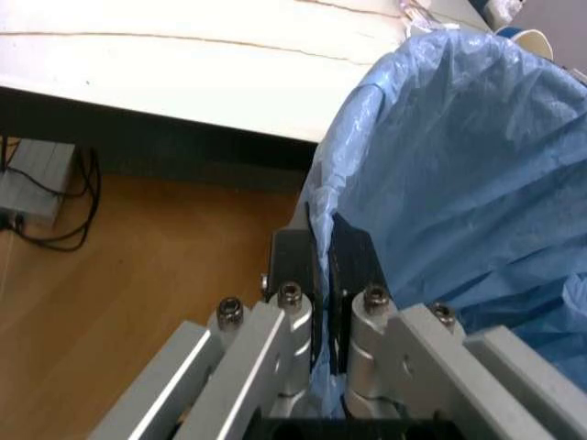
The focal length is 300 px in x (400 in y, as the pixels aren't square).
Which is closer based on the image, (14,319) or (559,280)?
(559,280)

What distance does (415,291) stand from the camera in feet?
0.79

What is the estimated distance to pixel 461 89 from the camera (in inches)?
6.27

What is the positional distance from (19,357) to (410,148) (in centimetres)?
92.4

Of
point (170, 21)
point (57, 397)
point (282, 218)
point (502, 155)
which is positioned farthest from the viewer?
point (282, 218)

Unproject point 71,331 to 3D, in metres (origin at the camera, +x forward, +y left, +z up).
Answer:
(0.758, 0.570, -0.213)

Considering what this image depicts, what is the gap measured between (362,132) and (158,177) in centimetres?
107.5

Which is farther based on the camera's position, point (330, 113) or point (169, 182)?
point (169, 182)

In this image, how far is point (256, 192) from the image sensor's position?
4.056 ft

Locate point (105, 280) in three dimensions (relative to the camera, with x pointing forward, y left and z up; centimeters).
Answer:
(84.5, 53.6, -12.6)

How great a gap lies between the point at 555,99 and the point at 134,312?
3.062 ft

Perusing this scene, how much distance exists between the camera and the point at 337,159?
116 mm

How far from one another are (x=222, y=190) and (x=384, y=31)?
0.84 metres

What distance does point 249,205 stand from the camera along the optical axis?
118.7cm

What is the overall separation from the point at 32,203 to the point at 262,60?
88.6 centimetres

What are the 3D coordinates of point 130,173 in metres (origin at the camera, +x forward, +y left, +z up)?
(1.023, 0.558, 0.125)

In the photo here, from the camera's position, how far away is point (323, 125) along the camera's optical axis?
0.27m

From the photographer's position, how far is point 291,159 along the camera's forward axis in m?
0.26

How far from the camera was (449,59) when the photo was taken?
0.483 feet

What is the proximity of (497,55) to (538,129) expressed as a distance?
5.0 centimetres

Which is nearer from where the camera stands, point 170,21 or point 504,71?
point 504,71

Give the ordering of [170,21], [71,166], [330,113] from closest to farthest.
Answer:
[170,21] < [330,113] < [71,166]

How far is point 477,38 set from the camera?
0.15 m
